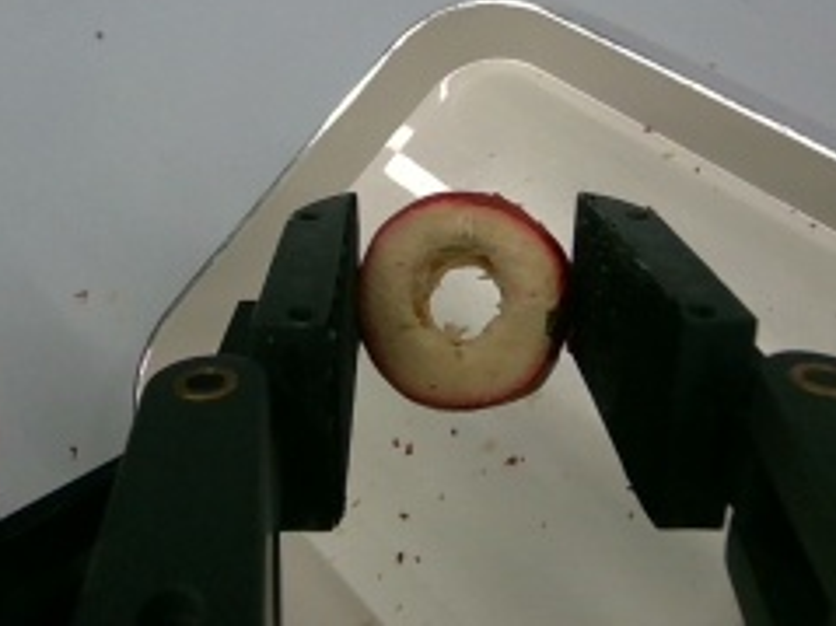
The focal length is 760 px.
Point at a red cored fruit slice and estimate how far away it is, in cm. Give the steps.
Pixel: (456, 232)
Opposite edges: (465, 194), (465, 407)
Size in pixels = 407 − 194 = 213 px
Physical size ≈ 2.3 cm
Depth = focal length × physical size / size in pixels = 760 × 2.3 / 213 = 8.2 cm
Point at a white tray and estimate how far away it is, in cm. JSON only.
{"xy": [498, 533], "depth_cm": 16.6}
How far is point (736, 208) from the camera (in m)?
0.17
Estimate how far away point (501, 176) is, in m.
0.20
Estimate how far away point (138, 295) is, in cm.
22.7
